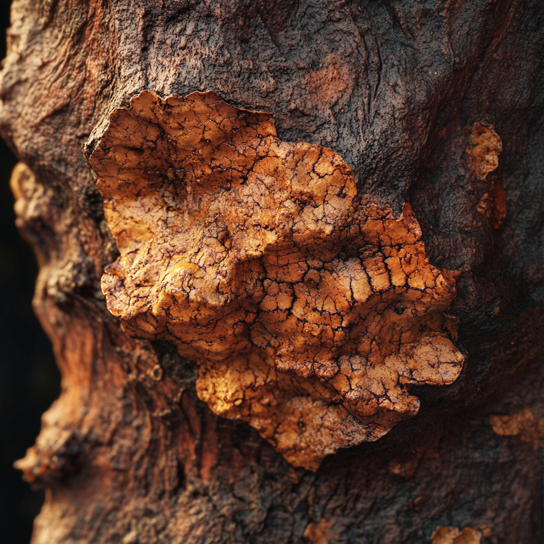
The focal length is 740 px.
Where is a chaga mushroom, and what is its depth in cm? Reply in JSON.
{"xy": [270, 273], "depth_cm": 33.5}
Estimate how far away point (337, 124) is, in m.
0.325
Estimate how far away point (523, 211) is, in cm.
36.9
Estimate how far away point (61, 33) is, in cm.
37.6
